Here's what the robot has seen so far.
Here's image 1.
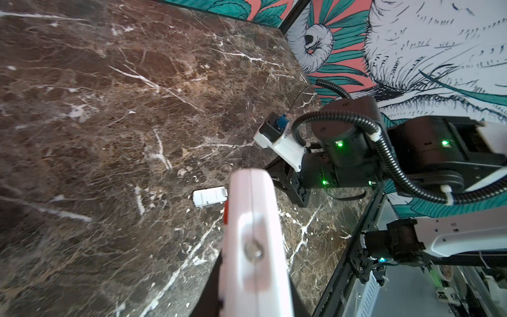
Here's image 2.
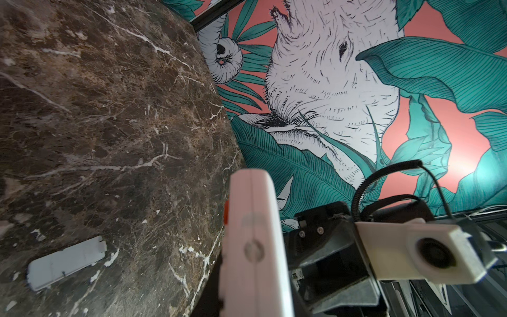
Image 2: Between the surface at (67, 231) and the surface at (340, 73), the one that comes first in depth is the surface at (67, 231).
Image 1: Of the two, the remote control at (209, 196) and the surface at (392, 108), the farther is the surface at (392, 108).
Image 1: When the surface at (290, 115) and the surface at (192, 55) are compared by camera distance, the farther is the surface at (290, 115).
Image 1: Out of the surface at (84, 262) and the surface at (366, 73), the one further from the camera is the surface at (366, 73).
